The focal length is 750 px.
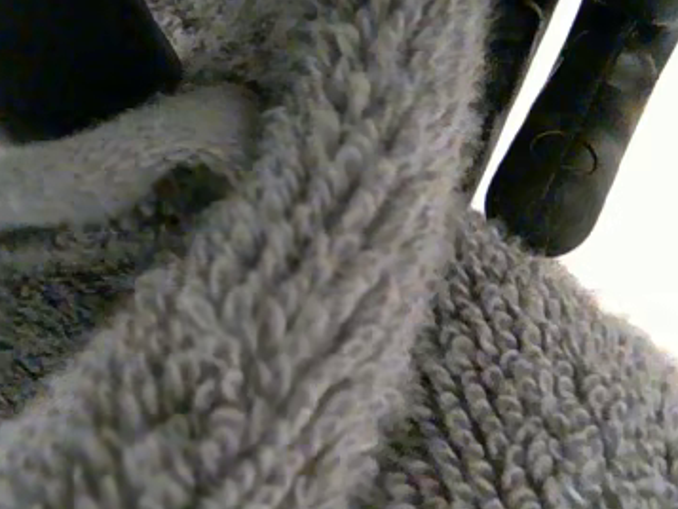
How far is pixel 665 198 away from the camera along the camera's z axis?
638 mm

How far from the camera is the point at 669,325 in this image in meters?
0.635

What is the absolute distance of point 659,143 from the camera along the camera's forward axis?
0.642m

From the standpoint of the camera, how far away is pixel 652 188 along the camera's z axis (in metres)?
0.645
